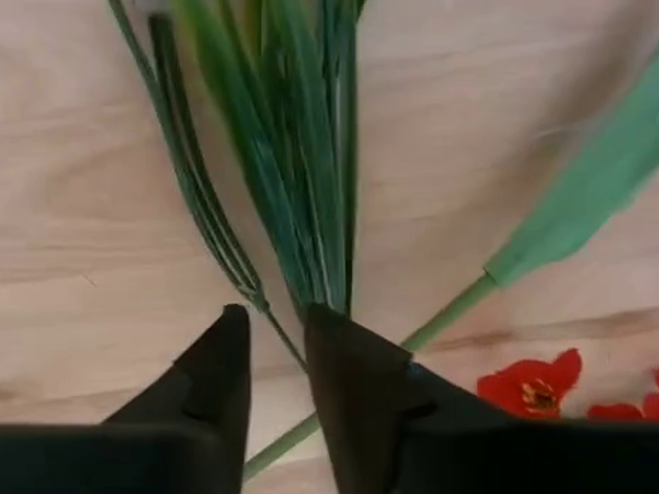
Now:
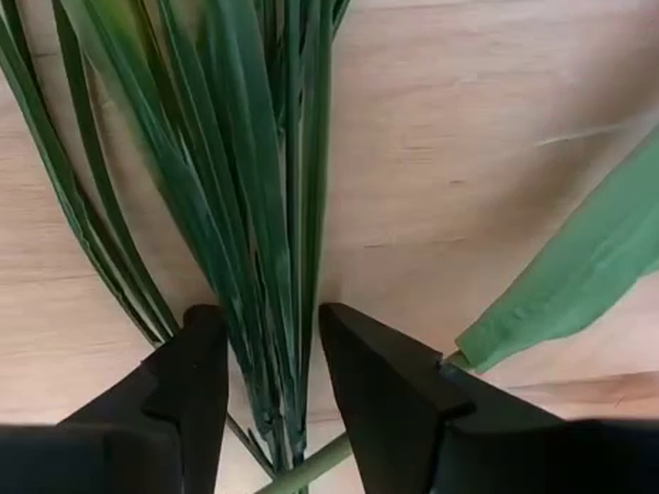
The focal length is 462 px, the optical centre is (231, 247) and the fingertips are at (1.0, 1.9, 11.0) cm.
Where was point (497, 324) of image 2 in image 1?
[513, 250]
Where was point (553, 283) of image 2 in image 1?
[549, 221]
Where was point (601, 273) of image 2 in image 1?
[583, 212]
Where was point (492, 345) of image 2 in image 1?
[511, 265]
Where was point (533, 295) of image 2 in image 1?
[536, 230]
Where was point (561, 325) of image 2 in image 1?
[559, 250]
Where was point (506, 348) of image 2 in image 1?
[522, 267]
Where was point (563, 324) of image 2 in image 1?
[559, 249]
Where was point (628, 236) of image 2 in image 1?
[597, 188]
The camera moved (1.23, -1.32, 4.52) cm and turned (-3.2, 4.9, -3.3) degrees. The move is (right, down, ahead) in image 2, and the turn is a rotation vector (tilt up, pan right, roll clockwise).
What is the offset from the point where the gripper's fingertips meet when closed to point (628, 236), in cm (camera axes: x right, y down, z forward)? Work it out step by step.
Match in image 1: (597, 188)
Lens distortion: small
Corrected for the turn = (597, 188) rotated by (3.2, -4.9, 3.3) degrees = (542, 185)
Parallax in x = 542 - 628 = -86 px
Pixels from centre = 542 - 231 = 311 px
Depth = (focal length * move right - pixels from centre * move ahead) / parallax = (462 * 1.23 - 311 * 4.52) / (-86) = (568.26 - 1405.72) / (-86) = -837.46 / (-86) = 9.7 cm
Right of the camera: about 8.5 cm
Down from the camera: about -0.2 cm
From the fingertips = (right, down, depth) - fingertips = (8.5, -0.2, 9.7) - (1.0, 1.9, 11.0) = (7.5, -2.1, -1.3) cm
Between the fingers? no
